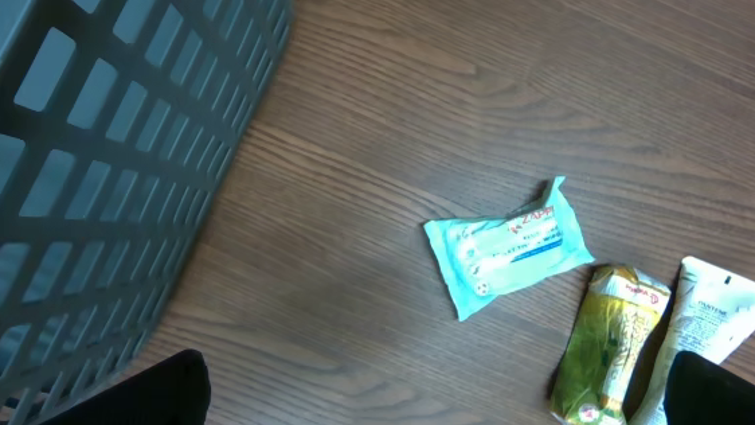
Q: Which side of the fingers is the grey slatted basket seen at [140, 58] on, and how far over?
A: 12 centimetres left
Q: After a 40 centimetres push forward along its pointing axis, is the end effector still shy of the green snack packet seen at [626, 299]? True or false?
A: false
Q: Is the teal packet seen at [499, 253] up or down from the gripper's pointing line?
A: down
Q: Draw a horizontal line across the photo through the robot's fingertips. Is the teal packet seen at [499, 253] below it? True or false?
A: false
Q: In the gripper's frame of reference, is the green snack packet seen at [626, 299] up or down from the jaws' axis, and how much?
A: 13 centimetres down
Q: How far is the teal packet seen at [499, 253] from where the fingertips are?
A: 26 centimetres
